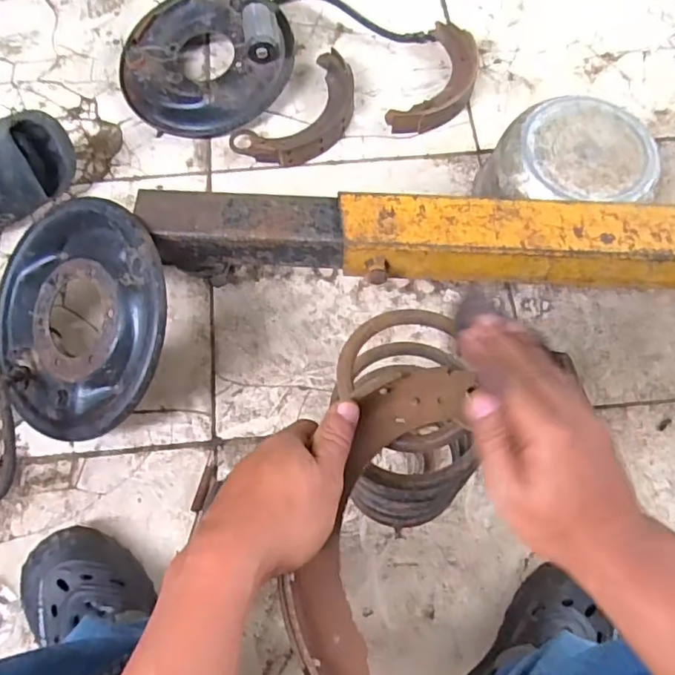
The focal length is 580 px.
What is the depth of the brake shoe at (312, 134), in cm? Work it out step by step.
Edge pixels: (235, 153), (342, 57)
True size across the line of sight ≈ 21.7 cm
Apparent size = √((342 − 235)² + (153 − 57)²) = 144 px
Distance = focal length × true size / apparent size = 580 × 21.7 / 144 = 87.4 cm
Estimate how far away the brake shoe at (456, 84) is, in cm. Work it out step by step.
Edge pixels: (454, 24), (395, 134)
True size across the line of sight ≈ 19.5 cm
Apparent size = √((454 − 395)² + (134 − 24)²) = 125 px
Distance = focal length × true size / apparent size = 580 × 19.5 / 125 = 90.5 cm
